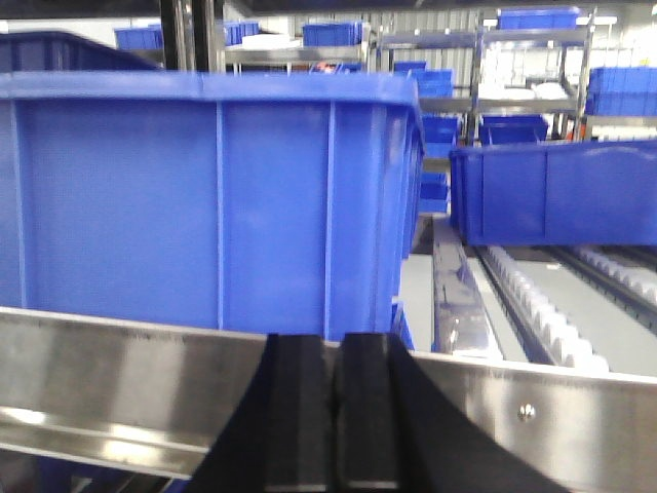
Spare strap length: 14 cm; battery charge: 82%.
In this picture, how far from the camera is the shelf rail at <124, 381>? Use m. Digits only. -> 0.336
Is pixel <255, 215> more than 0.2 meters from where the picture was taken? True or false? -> True.
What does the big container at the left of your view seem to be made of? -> Smooth plastic
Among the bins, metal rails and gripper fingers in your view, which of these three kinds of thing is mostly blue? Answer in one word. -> Bins
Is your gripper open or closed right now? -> The gripper looks closed, with its dark fingers close together.
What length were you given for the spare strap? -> The spare strap is 14 cm long.
